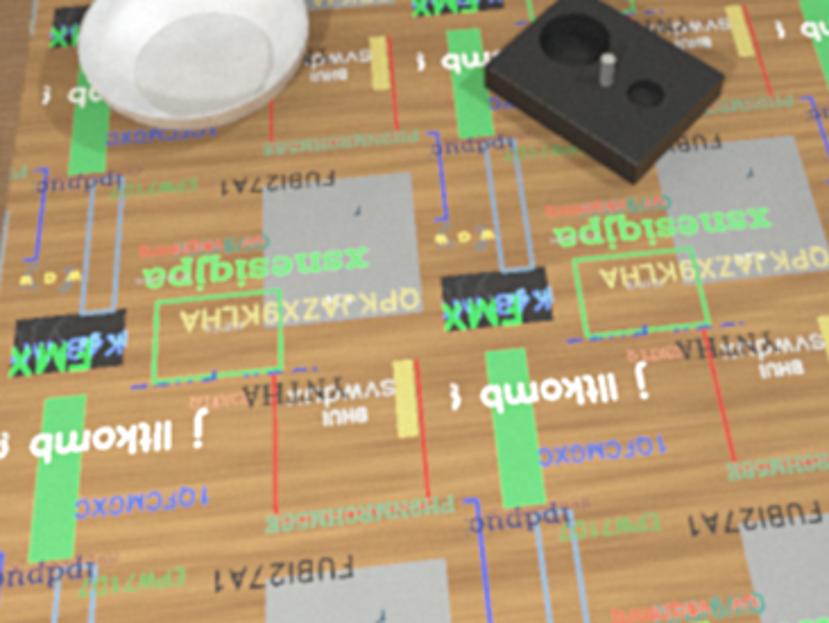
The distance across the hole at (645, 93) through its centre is 2 centimeters.
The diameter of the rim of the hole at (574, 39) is 4 centimeters.
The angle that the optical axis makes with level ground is 61 deg.
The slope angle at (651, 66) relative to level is 0 deg.
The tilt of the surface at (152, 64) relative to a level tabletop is 0 deg.
